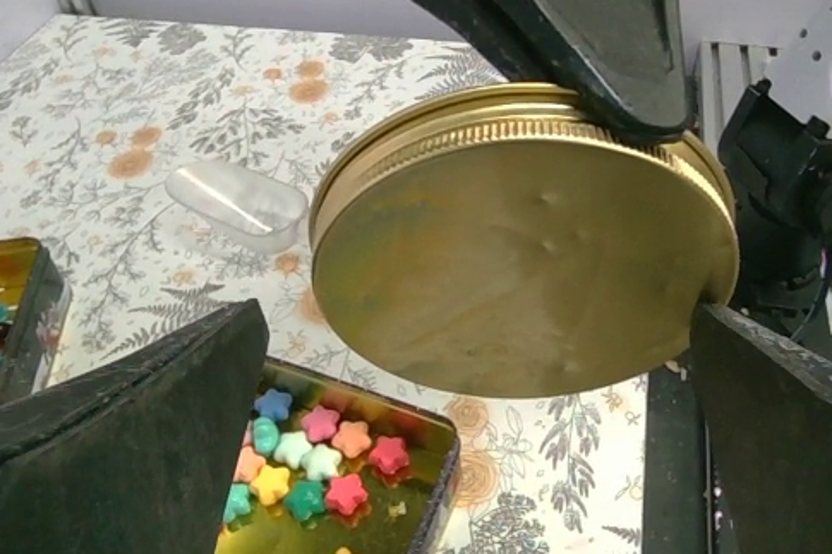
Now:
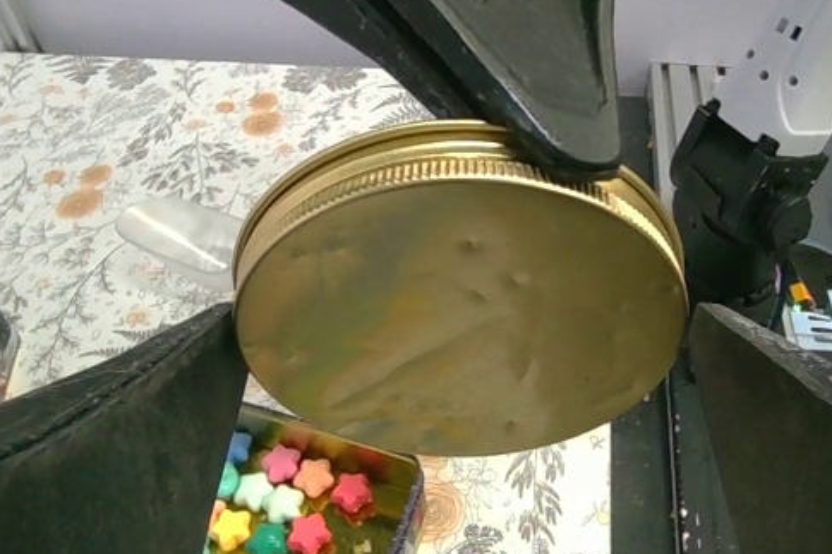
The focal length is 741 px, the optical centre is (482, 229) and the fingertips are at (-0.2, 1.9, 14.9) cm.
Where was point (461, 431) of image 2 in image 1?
[513, 375]
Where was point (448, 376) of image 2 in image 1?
[506, 323]
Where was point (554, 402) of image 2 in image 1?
[604, 349]
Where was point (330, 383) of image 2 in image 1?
[394, 327]
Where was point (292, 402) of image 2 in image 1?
[358, 344]
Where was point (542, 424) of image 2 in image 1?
[591, 370]
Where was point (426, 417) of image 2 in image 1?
[481, 361]
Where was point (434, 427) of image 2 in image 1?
[488, 371]
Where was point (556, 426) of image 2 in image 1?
[604, 372]
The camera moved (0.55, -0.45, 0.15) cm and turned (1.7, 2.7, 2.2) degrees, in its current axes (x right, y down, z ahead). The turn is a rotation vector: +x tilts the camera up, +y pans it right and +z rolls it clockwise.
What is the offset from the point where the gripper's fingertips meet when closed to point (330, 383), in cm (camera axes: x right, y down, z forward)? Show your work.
In image 1: (394, 327)
Lens distortion: small
Without the rotation = (394, 327) rotated by (-1.7, -2.7, -2.2) degrees = (362, 354)
Parallax in x = 362 - 330 = 32 px
Pixels from centre = 362 - 482 = -120 px
Depth = (focal length * move right - pixels from centre * move ahead) / parallax = (741 * 0.55 - (-120) * 0.15) / 32 = (407.55 - (-18)) / 32 = 425.55 / 32 = 13.3 cm
Right of the camera = (x - centre x) * depth / focal length = (330 - 482) * 13.3 / 741 = -2.7 cm
Down from the camera = (y - centre y) * depth / focal length = (383 - 229) * 13.3 / 741 = 2.8 cm
From the fingertips = (right, down, depth) - fingertips = (-2.7, 2.8, 13.3) - (-0.2, 1.9, 14.9) = (-2.5, 0.9, -1.6) cm
Between the fingers? maybe
